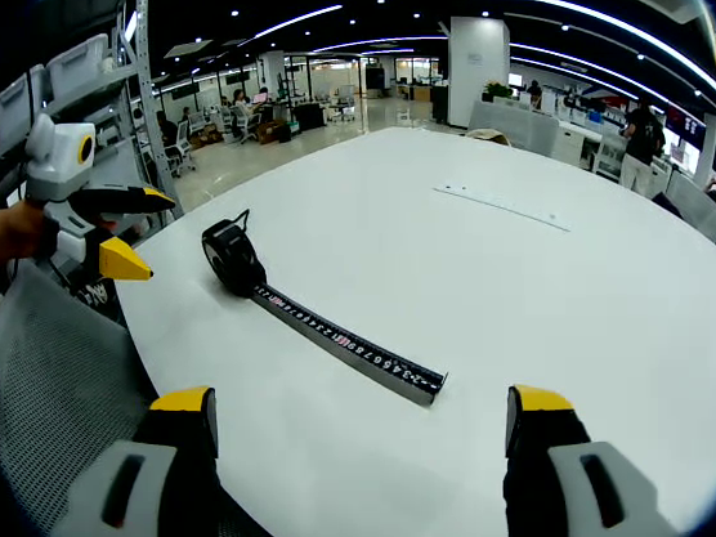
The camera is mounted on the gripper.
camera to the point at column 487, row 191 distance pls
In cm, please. 52.4 cm
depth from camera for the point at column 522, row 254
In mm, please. 352 mm
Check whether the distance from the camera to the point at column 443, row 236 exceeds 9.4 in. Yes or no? Yes
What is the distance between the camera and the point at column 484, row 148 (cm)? 81.1 cm
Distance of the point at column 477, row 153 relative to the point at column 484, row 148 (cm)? 10.2 cm
